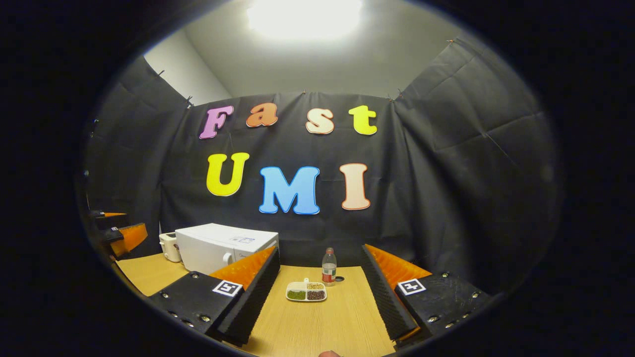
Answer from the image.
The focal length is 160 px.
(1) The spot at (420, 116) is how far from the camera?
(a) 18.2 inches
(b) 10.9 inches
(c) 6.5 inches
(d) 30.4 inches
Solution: (d) 30.4 inches
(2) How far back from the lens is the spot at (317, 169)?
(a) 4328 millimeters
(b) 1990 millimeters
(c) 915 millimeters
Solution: (c) 915 millimeters
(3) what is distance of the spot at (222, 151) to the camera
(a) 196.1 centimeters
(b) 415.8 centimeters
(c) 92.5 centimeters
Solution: (c) 92.5 centimeters
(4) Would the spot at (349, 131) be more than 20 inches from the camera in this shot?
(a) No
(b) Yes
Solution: (b) Yes
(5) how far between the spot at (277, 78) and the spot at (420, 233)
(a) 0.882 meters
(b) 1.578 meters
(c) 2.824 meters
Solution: (c) 2.824 meters
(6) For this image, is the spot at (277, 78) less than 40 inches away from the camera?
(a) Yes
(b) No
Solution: (b) No
